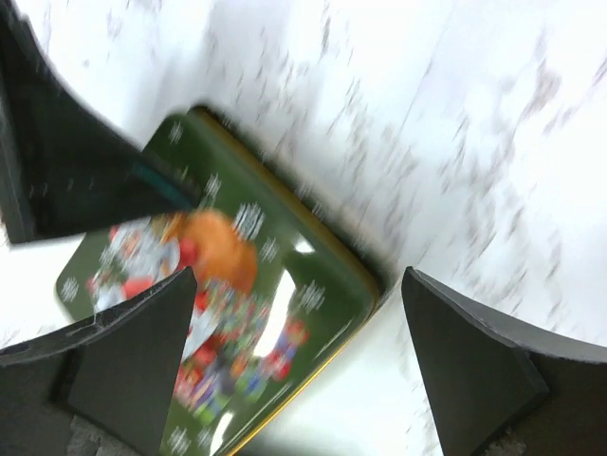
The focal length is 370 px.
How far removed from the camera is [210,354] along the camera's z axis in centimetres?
21.3

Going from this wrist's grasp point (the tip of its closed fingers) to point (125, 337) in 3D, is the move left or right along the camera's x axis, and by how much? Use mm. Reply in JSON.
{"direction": "left", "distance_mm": 42}

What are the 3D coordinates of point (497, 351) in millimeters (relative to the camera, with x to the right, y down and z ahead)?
(42, 26, 79)

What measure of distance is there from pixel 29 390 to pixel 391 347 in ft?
0.715

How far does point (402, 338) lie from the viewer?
0.243 m

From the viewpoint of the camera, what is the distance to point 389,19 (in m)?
0.256

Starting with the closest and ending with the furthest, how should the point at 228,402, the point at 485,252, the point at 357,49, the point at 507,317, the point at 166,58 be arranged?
the point at 507,317 < the point at 228,402 < the point at 485,252 < the point at 357,49 < the point at 166,58

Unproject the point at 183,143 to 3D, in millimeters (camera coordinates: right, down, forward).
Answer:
(-71, -51, 220)

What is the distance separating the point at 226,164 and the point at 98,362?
0.479ft

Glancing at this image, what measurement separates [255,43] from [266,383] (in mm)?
245

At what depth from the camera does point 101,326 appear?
0.091 meters

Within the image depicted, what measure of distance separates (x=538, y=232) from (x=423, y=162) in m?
0.081

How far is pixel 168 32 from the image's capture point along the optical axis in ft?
1.026

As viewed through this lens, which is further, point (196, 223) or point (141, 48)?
point (141, 48)

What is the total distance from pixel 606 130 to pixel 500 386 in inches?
8.38

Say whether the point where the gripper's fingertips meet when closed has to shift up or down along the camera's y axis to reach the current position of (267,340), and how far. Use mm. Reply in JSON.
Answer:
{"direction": "down", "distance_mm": 40}

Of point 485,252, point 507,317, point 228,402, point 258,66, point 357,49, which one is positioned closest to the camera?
point 507,317

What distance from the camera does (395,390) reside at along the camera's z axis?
0.243 metres

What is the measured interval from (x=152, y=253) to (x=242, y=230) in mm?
64

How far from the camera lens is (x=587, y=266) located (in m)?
0.214

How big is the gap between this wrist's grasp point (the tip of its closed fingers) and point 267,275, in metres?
0.055

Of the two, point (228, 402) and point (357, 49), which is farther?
point (357, 49)

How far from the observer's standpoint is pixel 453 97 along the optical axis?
241mm

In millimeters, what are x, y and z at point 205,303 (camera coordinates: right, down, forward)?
(-56, 43, 213)

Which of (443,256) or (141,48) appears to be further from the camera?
(141,48)

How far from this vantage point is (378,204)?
252 millimetres

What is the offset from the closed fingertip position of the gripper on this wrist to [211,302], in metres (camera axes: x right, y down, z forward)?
(-0.050, 0.021, 0.063)
